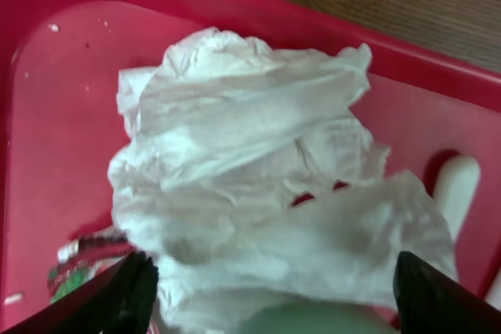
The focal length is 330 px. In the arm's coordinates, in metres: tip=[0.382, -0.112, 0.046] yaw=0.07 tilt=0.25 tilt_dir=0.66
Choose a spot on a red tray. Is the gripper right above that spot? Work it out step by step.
Red tray: pixel (38, 136)
Where the gripper would land: (257, 218)
Error right in the image ≈ -0.078 m
Error up in the image ≈ 0.029 m
Image right, in the arm's axes = (cos(yaw), sin(yaw)) = (cos(0.07), sin(0.07)) = (0.998, 0.070)
Image up, in the arm's axes = (-sin(yaw), cos(yaw)) = (-0.070, 0.998)
Move = error right · image right + error up · image up = -0.078 · (0.998, 0.070) + 0.029 · (-0.070, 0.998) = (-0.080, 0.023) m
New position = tip + move = (0.382, -0.112) + (-0.080, 0.023) = (0.302, -0.089) m
Distance to move = √((-0.080)² + 0.023²) = 0.083 m
Lined up (within 0.02 m)? 0.083 ≥ 0.02, so no
